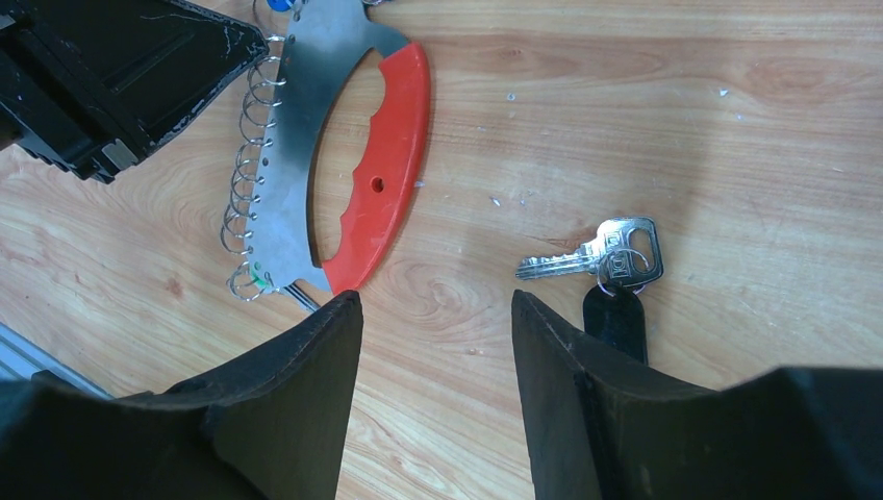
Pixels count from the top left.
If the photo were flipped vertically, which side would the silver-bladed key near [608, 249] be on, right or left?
Right

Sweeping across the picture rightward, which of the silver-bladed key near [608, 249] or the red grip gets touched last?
The silver-bladed key

